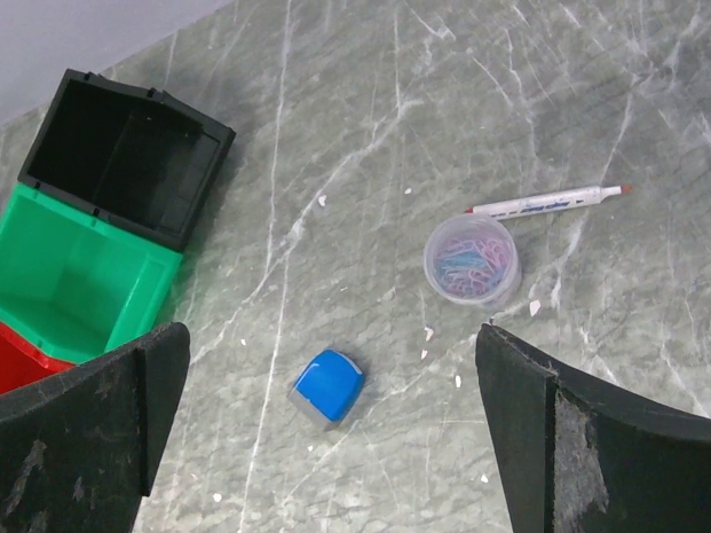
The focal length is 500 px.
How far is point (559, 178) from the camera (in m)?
0.36
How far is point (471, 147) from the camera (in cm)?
39.1
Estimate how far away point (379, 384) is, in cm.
38.2
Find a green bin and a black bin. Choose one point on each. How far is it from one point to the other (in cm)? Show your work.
Green bin: pixel (72, 277), depth ≈ 53.1 cm
Black bin: pixel (127, 155), depth ≈ 53.5 cm
Difference across the image ≈ 14.4 cm
Depth difference = 53.5 - 53.1 = 0.4 cm
Distance = √(difference across the image² + depth difference²) = √(14.4² + 0.4²) = 14.4 cm
